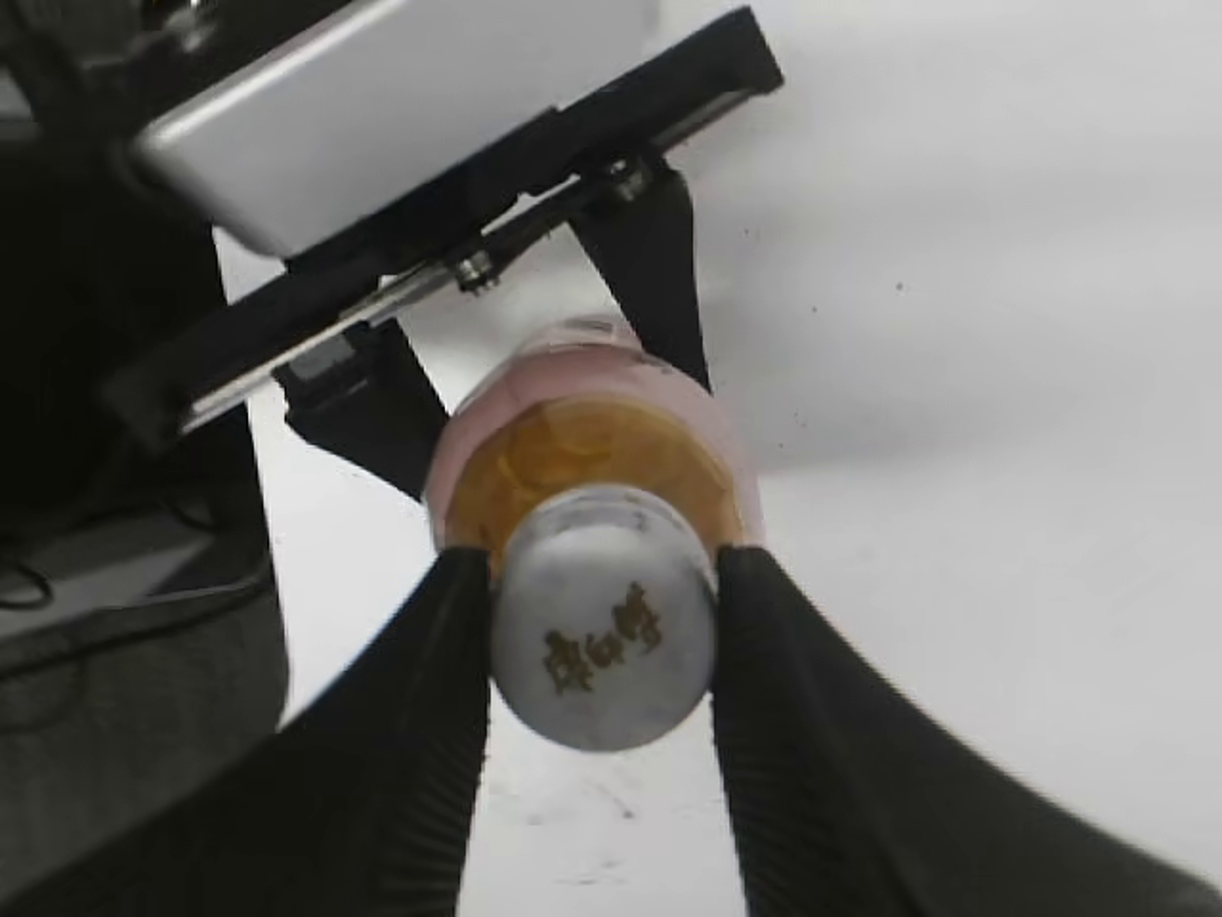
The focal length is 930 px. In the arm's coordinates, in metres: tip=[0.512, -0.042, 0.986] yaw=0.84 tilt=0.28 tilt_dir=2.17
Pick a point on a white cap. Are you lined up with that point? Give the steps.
White cap: pixel (600, 640)
Where the gripper would land: (606, 619)
Error right in the image: about -0.002 m
Error up in the image: about 0.001 m
Image right, in the arm's axes = (cos(yaw), sin(yaw)) = (cos(0.84), sin(0.84)) = (0.667, 0.745)
Image up, in the arm's axes = (-sin(yaw), cos(yaw)) = (-0.745, 0.667)
Move = error right * image right + error up * image up = -0.002 * (0.667, 0.745) + 0.001 * (-0.745, 0.667) = (-0.002, -0.001) m
Target = tip + move = (0.512, -0.042) + (-0.002, -0.001) = (0.510, -0.043) m
Length of the move = sqrt((-0.002)^2 + (-0.001)^2) = 0.002 m
Lined up (within 0.02 m)? 0.002 < 0.02, so yes
